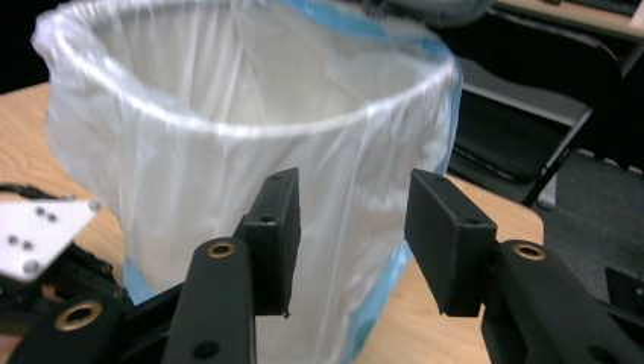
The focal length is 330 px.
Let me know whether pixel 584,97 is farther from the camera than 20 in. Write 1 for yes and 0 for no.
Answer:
1
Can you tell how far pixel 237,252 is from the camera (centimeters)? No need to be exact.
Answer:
7 cm
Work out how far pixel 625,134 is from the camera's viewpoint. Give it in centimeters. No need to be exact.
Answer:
165 cm
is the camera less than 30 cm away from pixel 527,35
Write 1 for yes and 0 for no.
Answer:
0
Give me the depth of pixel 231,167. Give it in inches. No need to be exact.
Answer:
5 in
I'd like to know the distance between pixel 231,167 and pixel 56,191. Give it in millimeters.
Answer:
393 mm
